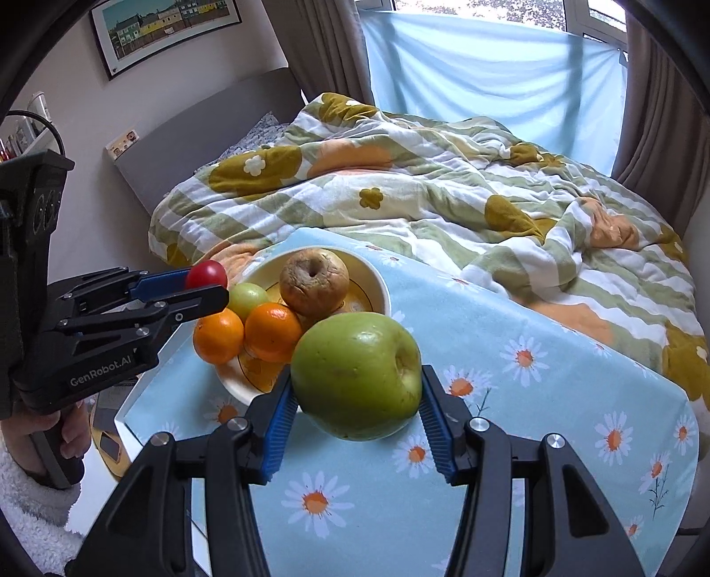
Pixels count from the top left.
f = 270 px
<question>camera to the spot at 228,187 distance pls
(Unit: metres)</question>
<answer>0.796 metres</answer>
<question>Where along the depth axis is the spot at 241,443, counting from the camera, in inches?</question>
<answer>2.7 inches</answer>
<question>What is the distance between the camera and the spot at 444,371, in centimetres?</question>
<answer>24.6 centimetres</answer>
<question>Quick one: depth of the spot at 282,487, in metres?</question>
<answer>0.207 metres</answer>
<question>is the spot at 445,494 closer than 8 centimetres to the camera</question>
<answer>no</answer>
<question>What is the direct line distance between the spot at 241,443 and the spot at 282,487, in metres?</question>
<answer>0.193 metres</answer>
